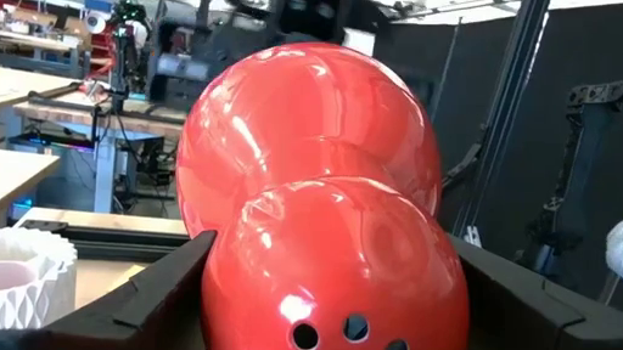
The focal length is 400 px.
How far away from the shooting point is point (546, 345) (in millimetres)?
63

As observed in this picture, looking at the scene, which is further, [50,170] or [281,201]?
[50,170]

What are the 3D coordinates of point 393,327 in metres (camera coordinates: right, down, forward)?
(0.014, 0.026, 0.066)

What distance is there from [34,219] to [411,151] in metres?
0.711

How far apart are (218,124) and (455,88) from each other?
294.3 centimetres

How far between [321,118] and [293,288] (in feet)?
0.180

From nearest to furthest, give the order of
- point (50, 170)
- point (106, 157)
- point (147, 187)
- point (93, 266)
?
1. point (93, 266)
2. point (50, 170)
3. point (106, 157)
4. point (147, 187)

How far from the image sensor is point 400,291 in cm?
6.8

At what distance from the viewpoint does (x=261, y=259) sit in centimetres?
7.0

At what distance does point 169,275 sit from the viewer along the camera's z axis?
7.5 cm

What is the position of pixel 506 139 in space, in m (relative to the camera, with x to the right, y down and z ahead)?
(0.331, -0.061, 0.684)

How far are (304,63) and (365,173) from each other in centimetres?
3.9

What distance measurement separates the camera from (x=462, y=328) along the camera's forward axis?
0.075 metres

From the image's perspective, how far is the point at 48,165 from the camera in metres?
0.947

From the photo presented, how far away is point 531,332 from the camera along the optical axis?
6.7cm

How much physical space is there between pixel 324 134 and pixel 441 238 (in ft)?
0.139

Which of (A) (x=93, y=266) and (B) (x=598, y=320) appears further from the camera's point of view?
(A) (x=93, y=266)

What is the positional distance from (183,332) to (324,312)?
0.094 feet

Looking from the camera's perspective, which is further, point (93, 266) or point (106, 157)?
point (106, 157)

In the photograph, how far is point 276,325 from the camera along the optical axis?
0.217ft

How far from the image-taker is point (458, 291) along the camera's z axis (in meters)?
0.076

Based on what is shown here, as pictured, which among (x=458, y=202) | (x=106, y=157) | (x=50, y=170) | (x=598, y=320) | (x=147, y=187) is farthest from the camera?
(x=147, y=187)

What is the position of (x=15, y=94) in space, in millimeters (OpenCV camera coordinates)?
(-1376, -376, 1755)
